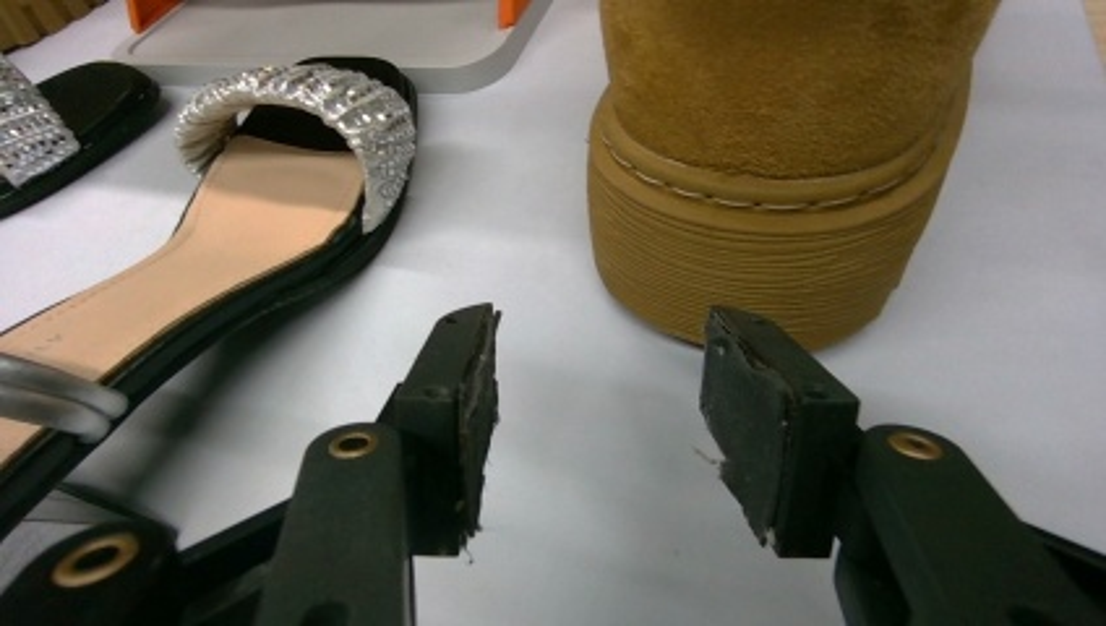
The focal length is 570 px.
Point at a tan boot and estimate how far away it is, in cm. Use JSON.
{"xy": [778, 123], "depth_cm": 10.4}
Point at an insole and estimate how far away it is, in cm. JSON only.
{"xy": [277, 194], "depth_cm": 19.7}
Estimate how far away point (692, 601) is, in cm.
11.6
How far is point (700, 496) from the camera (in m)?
0.128
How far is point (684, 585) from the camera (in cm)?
11.8
